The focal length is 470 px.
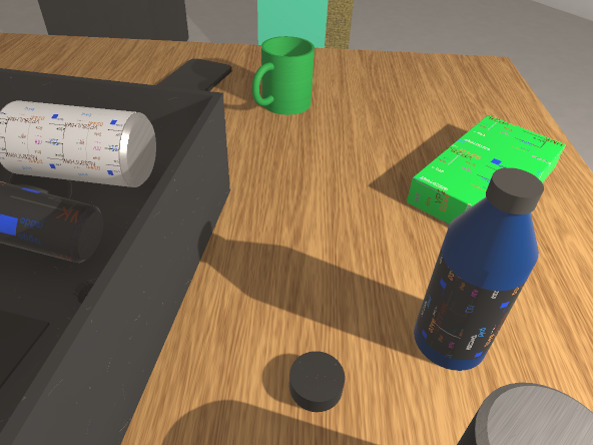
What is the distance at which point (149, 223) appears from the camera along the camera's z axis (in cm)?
32.1

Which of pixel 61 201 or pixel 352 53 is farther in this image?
pixel 352 53

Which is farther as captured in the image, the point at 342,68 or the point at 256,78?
the point at 342,68

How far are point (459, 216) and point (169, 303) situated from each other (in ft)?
0.761

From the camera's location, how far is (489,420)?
22.0 cm

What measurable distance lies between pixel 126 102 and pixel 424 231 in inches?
12.92

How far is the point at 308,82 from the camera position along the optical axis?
2.115 feet

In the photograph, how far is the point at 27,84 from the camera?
18.55 inches

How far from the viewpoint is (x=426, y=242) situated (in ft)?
1.582

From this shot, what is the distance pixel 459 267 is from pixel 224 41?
238.1cm

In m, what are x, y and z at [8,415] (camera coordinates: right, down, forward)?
(-0.202, 0.135, 0.333)

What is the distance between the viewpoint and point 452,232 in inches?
12.59

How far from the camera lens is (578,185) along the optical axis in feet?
1.847

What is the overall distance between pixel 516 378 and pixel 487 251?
13.8 centimetres

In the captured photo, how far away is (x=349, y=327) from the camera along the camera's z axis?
0.402 meters

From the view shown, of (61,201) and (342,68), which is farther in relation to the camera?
(342,68)

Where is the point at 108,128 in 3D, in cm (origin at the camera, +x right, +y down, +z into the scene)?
(-15.5, -7.7, 38.9)
